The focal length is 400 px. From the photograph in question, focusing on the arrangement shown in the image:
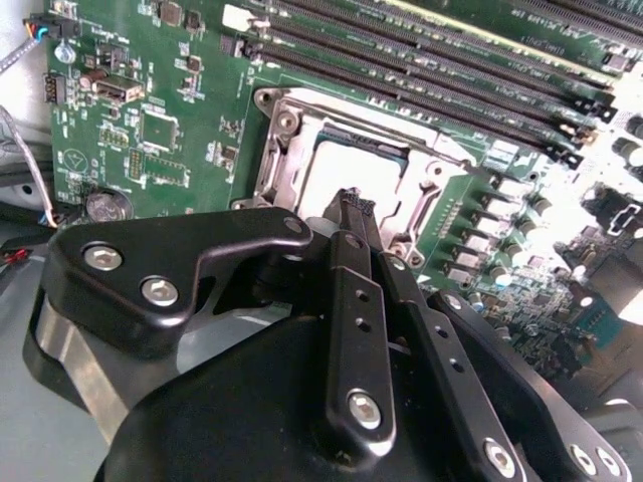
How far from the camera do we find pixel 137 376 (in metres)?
0.066

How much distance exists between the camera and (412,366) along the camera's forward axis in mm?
88

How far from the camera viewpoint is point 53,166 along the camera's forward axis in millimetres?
198

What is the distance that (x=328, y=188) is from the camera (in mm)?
184

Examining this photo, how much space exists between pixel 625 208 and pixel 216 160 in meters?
0.185

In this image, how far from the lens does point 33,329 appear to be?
78 millimetres

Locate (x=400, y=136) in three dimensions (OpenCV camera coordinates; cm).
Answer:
(3.5, -4.5, 17.5)

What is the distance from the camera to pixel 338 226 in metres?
0.135

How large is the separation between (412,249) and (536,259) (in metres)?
0.065

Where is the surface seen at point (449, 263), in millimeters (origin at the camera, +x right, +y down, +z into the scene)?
(67, 13, 206)

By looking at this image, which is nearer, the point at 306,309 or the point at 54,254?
the point at 54,254

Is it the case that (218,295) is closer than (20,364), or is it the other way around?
(218,295)

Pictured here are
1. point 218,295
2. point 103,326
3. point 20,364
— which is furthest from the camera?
point 20,364

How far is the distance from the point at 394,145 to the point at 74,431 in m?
0.175

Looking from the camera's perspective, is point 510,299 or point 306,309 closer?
point 306,309

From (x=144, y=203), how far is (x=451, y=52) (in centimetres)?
16.1

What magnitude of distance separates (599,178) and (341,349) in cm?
17.0

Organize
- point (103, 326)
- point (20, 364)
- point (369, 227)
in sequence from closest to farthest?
point (103, 326)
point (369, 227)
point (20, 364)

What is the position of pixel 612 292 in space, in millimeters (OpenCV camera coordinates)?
(141, 26, 190)

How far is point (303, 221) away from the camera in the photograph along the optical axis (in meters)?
0.117

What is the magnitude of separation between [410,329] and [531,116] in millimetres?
120

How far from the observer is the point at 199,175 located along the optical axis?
194 millimetres

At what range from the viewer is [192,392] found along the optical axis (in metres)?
0.062
